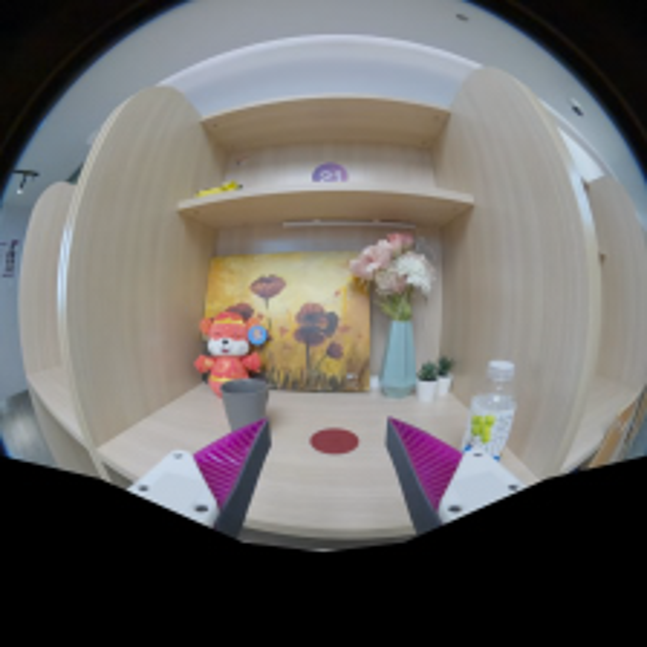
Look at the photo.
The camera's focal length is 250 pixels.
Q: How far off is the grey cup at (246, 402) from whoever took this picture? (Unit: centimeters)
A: 38.9 centimeters
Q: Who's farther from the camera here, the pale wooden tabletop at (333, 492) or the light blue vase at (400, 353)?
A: the light blue vase
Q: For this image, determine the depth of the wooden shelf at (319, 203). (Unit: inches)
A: 23.1 inches
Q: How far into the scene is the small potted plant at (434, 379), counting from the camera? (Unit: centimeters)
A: 59.8 centimeters
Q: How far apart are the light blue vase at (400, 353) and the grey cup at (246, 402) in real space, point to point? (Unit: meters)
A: 0.386 meters
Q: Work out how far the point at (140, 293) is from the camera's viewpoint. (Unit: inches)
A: 17.2 inches
